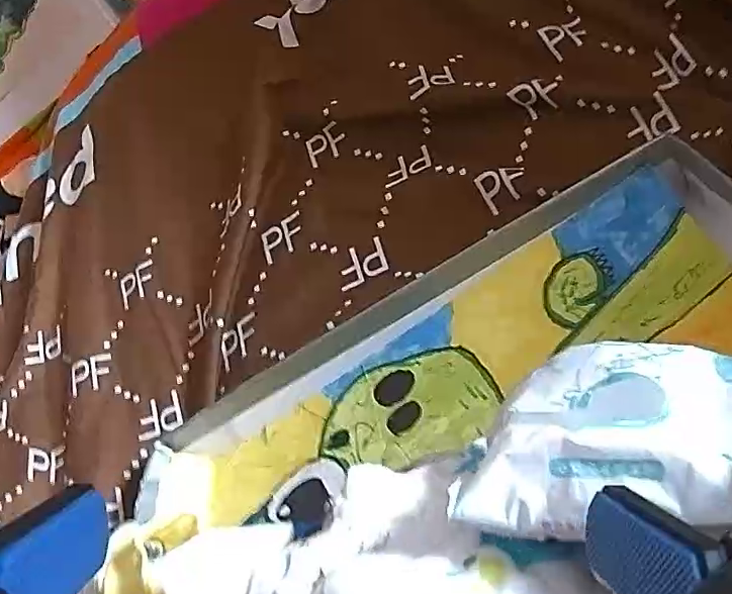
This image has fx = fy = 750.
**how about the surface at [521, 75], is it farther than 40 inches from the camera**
no

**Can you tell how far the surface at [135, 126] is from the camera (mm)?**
The surface at [135, 126] has a depth from the camera of 616 millimeters.

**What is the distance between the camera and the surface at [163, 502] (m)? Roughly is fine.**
The depth of the surface at [163, 502] is 0.41 meters.

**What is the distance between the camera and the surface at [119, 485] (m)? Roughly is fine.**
The surface at [119, 485] is at a depth of 0.46 meters.

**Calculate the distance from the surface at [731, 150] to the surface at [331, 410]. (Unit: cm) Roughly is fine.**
The 3D distance between the surface at [731, 150] and the surface at [331, 410] comes to 26 centimeters.

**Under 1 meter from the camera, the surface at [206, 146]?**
yes

